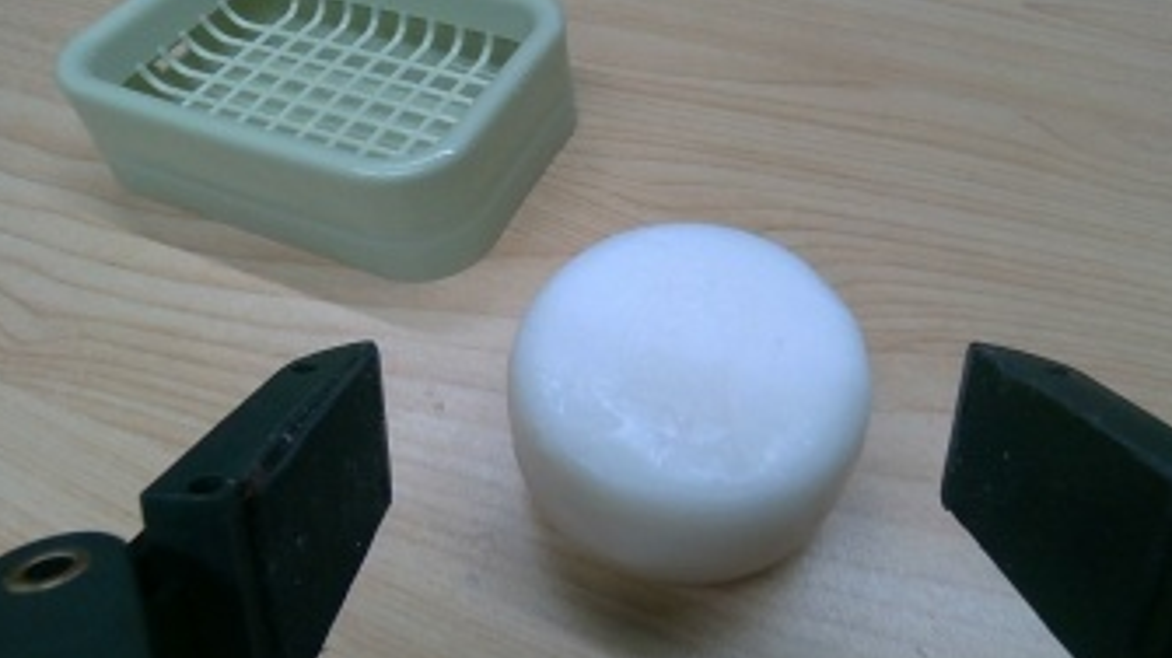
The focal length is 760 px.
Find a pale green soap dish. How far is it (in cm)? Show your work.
Position in the image: (327, 103)
Edges: (67, 46), (557, 152)
Size in the image = √((557 - 67)² + (152 - 46)²) = 501 px
Physical size ≈ 13.1 cm
Depth = focal length × physical size / size in the image = 760 × 13.1 / 501 = 19.9 cm
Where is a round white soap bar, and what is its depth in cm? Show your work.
Position in the image: (690, 397)
Edges: (509, 404), (869, 404)
Size in the image = 869 - 509 = 360 px
Physical size ≈ 6.2 cm
Depth = focal length × physical size / size in the image = 760 × 6.2 / 360 = 13.1 cm
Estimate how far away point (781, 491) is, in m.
0.121
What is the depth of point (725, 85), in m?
0.234
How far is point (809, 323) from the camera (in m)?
0.135
